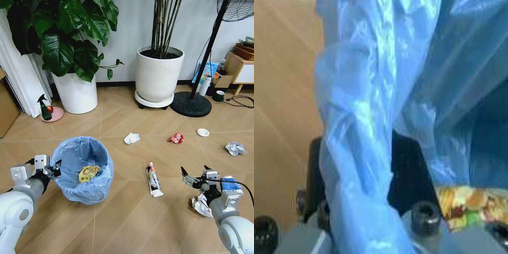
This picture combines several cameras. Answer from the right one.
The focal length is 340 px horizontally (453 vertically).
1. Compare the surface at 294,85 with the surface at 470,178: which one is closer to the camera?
the surface at 470,178
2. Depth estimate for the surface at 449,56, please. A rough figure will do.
about 0.22 m
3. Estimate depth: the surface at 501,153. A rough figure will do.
about 0.26 m
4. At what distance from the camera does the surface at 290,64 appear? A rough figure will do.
about 0.61 m
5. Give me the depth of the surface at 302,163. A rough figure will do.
about 0.53 m
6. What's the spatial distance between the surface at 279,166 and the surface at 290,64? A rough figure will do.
about 0.16 m
